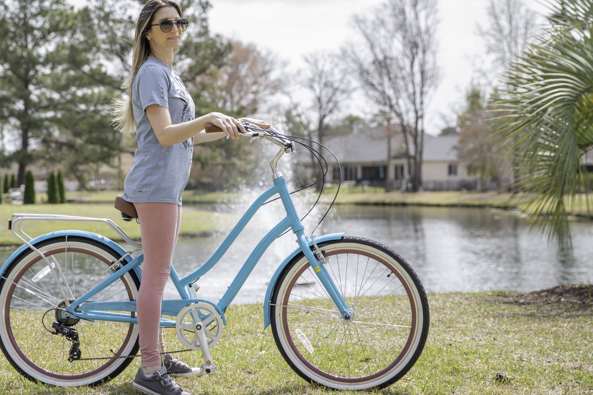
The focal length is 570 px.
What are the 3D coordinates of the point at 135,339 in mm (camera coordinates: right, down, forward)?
(-819, 720, 2906)

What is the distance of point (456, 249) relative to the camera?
11.8 m

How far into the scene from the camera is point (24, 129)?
2994 centimetres

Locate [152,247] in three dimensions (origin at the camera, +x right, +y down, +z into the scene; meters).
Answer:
(-0.66, 0.23, 2.63)

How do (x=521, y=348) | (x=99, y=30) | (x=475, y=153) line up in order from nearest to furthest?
(x=521, y=348) < (x=99, y=30) < (x=475, y=153)

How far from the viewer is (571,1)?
567 centimetres

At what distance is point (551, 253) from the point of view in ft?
36.0

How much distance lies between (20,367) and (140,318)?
0.75m

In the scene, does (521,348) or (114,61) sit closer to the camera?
(521,348)

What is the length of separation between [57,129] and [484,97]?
24.1m

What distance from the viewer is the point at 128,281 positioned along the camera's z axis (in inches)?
114

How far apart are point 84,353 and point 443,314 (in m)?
2.94

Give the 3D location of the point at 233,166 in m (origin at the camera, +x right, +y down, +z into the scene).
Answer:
(-3.35, -1.65, 30.25)

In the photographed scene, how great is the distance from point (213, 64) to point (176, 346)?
24.8 meters

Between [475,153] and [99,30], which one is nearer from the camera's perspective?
[99,30]

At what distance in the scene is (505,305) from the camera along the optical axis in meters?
5.42

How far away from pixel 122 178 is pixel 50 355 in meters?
45.8

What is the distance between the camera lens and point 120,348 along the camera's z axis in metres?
2.94

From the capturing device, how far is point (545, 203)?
5.37 metres

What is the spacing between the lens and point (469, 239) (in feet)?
45.2

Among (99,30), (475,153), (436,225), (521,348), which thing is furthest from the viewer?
(475,153)

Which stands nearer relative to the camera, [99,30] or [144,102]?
[144,102]

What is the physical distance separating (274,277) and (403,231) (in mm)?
13154
